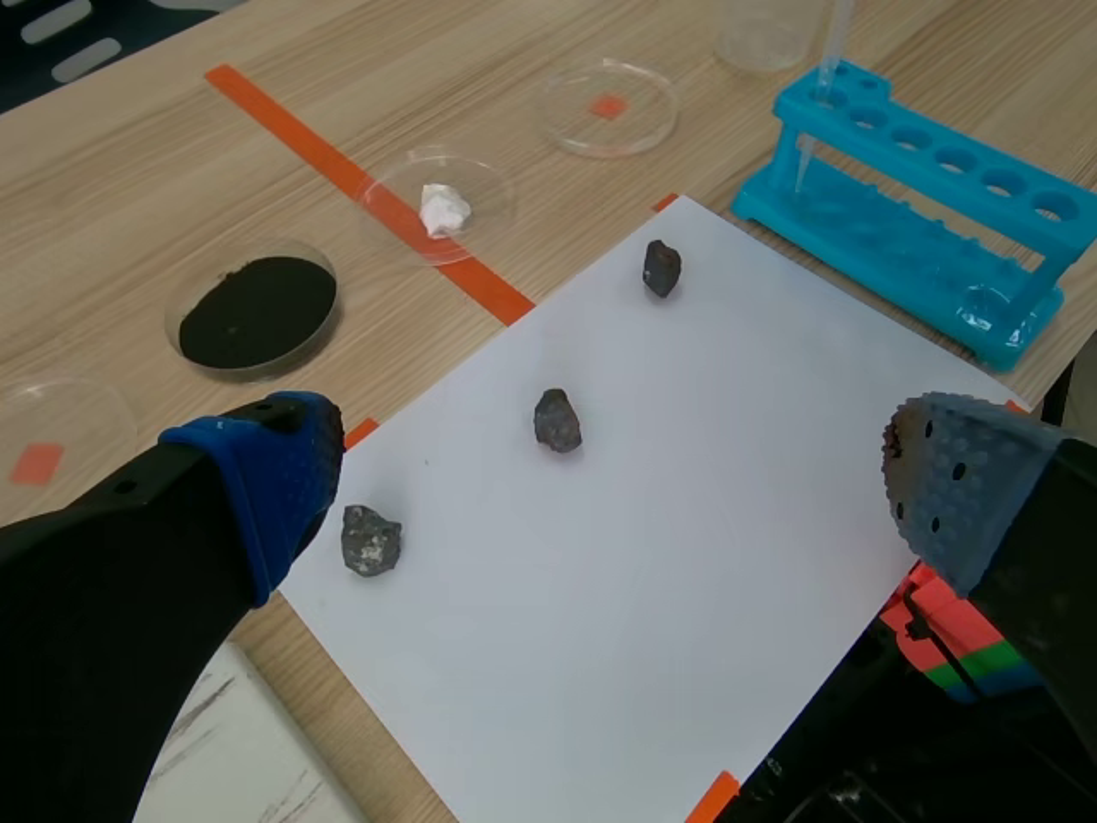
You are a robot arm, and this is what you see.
Question: Tell me the coordinates of the dark rock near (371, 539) in the camera's frame of reference, where the axes are x right, y down, z forward, in millimetres.
Answer: (-73, 46, 269)

